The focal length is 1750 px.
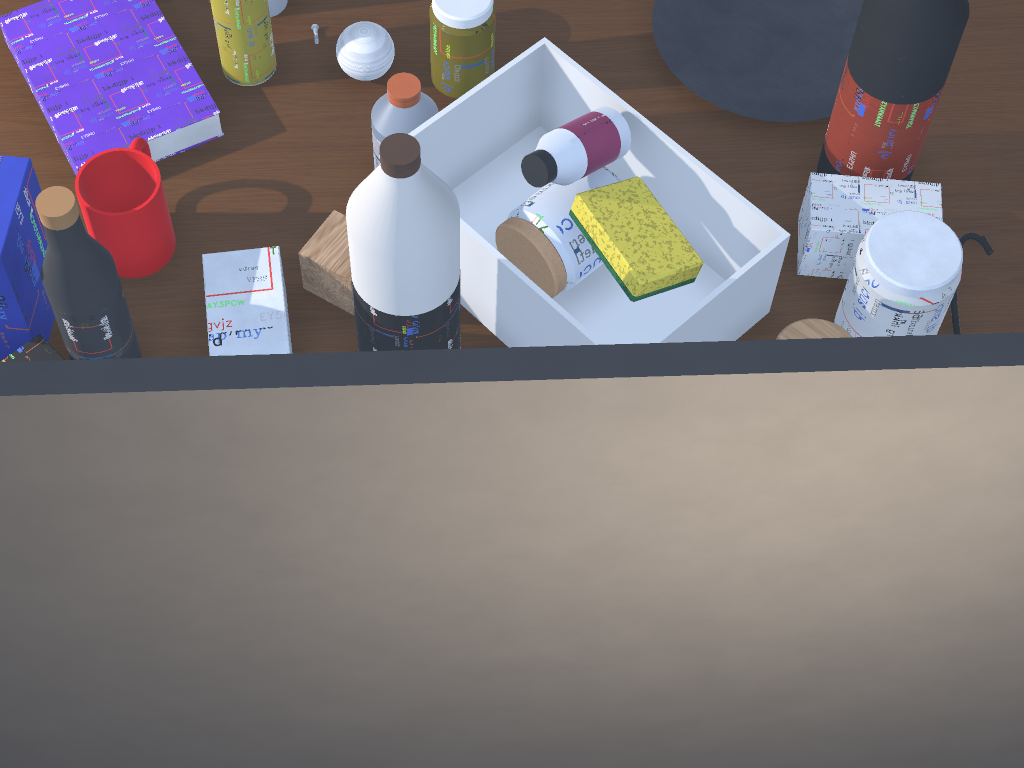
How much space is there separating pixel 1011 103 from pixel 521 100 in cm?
49.2

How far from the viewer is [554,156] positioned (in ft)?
4.876

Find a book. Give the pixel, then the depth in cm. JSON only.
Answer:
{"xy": [110, 77], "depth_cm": 166.4}

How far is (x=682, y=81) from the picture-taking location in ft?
5.583

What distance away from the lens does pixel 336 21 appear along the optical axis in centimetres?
175.3

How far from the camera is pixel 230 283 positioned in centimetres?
150.3

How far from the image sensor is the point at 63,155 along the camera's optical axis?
5.437 feet

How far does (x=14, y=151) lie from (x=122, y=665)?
66.7 cm

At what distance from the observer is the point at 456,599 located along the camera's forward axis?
1.111 m

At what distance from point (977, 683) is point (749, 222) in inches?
17.52

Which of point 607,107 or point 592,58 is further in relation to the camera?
point 592,58

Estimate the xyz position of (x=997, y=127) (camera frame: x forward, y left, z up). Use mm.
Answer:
(1703, -474, 250)

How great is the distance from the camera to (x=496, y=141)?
64.71 inches

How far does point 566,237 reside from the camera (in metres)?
1.520

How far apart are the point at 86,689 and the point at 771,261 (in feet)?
2.194

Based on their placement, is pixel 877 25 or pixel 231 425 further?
pixel 877 25

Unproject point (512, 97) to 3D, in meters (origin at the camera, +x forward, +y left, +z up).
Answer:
(1.610, 0.000, 0.264)

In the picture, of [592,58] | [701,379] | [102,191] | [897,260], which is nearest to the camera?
[701,379]
